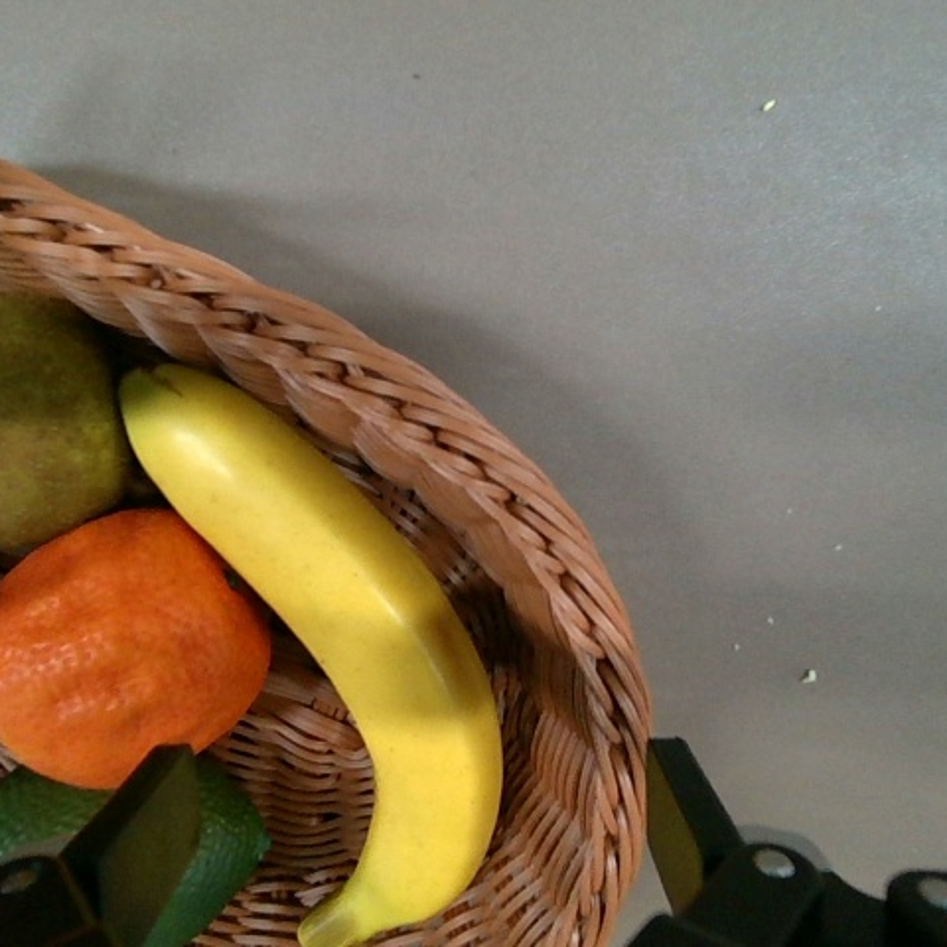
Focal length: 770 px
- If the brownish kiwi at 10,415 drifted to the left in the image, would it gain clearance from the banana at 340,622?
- Yes
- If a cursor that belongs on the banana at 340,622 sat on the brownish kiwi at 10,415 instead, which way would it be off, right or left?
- Left
